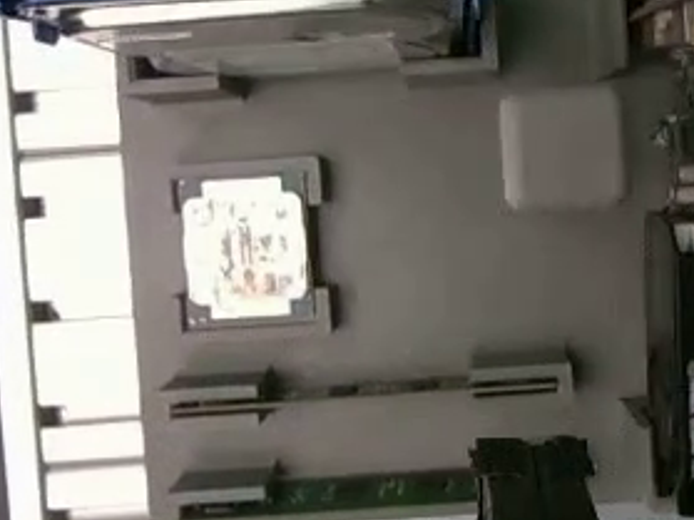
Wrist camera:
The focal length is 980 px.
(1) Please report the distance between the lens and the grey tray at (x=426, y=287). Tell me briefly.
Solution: I'd estimate 36.3 cm.
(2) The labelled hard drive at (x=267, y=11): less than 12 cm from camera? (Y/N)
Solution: N
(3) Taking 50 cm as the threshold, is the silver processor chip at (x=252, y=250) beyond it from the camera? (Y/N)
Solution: N
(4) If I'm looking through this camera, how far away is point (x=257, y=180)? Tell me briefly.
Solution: It's roughly 35.5 cm from the lens.
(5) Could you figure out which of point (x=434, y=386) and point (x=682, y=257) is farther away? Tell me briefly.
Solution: Probably point (x=434, y=386).
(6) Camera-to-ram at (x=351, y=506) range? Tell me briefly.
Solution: Estimated at 36.4 cm.
